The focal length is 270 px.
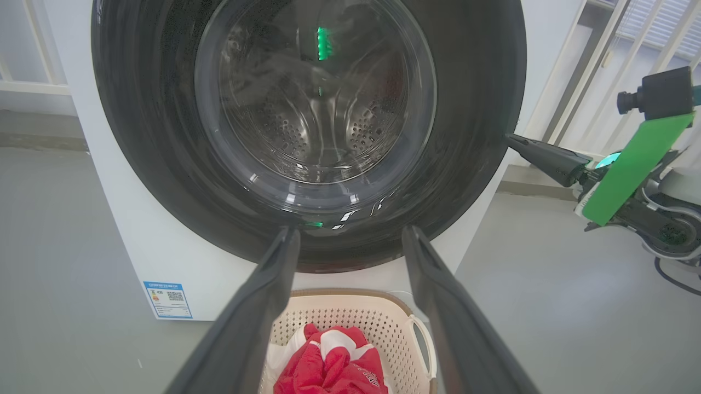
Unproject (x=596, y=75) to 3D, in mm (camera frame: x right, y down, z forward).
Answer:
(1182, -555, 1222)

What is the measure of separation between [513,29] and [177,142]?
1.259 ft

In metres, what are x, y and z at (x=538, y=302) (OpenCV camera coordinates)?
(0.505, 0.304, 0.702)

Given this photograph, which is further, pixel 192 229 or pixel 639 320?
pixel 639 320

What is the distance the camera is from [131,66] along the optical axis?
0.26m

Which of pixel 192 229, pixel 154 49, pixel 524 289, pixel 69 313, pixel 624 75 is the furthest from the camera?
pixel 624 75

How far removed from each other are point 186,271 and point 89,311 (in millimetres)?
294

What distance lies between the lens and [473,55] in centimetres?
27.7

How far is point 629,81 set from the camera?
3.959 feet

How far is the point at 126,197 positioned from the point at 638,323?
119.5cm

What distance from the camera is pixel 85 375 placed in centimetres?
42.0

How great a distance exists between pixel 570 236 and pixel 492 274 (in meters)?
0.50

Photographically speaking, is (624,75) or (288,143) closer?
(288,143)

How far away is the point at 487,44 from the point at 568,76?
4.524 ft

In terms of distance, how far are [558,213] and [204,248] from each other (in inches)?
54.04

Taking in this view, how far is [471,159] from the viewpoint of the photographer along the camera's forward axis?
331mm

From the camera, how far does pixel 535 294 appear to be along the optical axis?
0.73 m

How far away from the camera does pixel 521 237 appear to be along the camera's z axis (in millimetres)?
963

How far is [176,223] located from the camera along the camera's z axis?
1.286 feet

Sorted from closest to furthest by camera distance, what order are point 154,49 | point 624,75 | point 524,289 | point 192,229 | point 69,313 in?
point 154,49 < point 192,229 < point 69,313 < point 524,289 < point 624,75

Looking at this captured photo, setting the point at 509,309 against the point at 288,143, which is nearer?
the point at 288,143

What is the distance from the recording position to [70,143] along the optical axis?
37.80 inches

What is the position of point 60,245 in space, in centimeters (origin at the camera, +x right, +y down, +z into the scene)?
(-74.0, 14.1, 63.6)
